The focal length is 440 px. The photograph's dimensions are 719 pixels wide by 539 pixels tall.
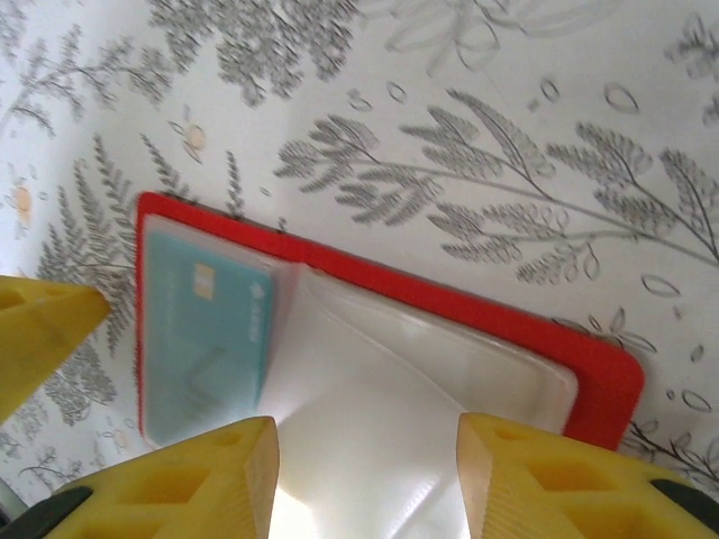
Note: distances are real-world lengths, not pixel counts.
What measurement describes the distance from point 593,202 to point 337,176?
6.2 centimetres

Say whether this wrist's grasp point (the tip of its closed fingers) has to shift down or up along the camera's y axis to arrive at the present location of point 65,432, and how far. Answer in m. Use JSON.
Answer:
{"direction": "down", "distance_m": 0.050}

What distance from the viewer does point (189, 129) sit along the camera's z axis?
143 millimetres

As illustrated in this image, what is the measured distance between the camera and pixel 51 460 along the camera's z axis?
9.45 inches

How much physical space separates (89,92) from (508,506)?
0.19m

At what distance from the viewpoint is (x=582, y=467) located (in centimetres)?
7.0

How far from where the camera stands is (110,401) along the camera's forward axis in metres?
0.20

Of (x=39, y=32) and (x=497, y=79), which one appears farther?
(x=39, y=32)

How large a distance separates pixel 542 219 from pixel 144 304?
0.13 metres

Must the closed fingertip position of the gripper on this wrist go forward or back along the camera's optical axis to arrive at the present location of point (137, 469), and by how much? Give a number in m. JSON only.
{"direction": "back", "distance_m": 0.024}

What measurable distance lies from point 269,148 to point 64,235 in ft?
0.41

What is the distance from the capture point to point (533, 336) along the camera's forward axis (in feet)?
0.32

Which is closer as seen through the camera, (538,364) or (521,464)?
(521,464)

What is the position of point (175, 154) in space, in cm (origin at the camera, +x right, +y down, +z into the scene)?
(-6.3, -3.9, 14.8)

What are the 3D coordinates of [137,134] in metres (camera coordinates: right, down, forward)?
(-0.081, -0.048, 0.156)

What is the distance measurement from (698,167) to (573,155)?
0.02 m

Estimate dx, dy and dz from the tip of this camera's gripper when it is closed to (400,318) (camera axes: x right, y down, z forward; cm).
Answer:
(0.8, -2.4, 1.4)

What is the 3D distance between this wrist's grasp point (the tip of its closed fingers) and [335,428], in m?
0.03

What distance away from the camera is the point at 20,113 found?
0.20m

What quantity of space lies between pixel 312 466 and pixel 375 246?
68 millimetres

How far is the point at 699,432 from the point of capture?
86 millimetres

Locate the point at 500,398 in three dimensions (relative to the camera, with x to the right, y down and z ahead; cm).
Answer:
(3.1, 2.9, 10.0)

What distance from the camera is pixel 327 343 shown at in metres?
0.12

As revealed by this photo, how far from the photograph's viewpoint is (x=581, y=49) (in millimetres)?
85

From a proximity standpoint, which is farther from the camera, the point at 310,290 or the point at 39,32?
the point at 39,32

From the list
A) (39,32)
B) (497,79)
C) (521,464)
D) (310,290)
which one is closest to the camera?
(521,464)

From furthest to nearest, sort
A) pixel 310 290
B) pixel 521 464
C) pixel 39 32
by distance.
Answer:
1. pixel 39 32
2. pixel 310 290
3. pixel 521 464
